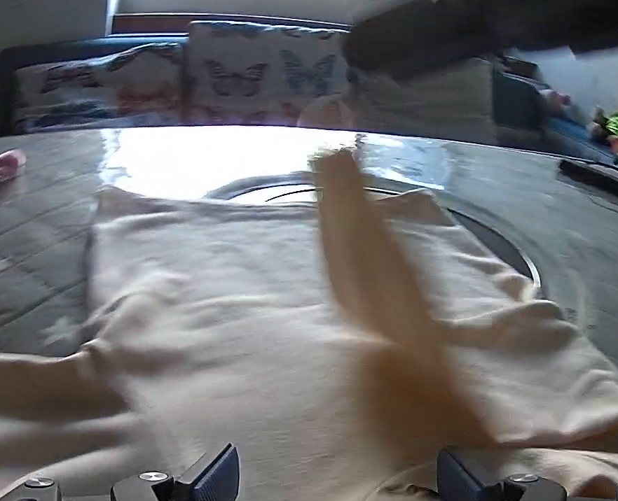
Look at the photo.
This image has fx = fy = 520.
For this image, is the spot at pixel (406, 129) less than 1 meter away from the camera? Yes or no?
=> No
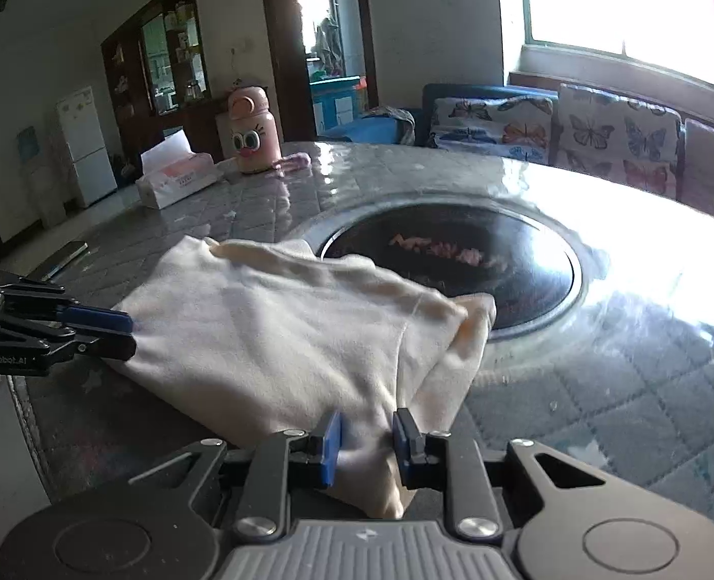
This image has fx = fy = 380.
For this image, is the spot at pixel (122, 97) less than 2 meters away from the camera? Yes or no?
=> No
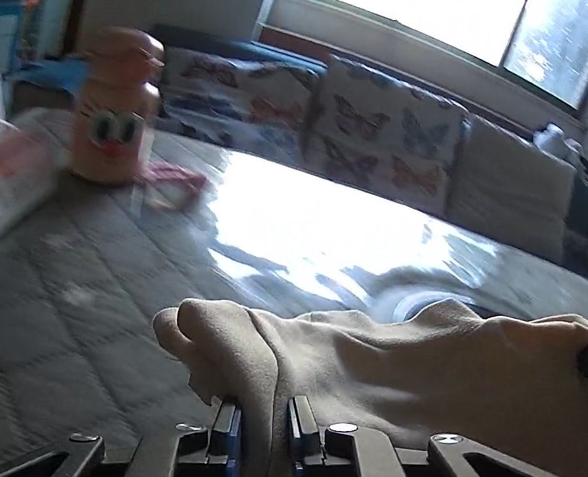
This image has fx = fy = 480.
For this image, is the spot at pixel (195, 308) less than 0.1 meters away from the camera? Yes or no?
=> No
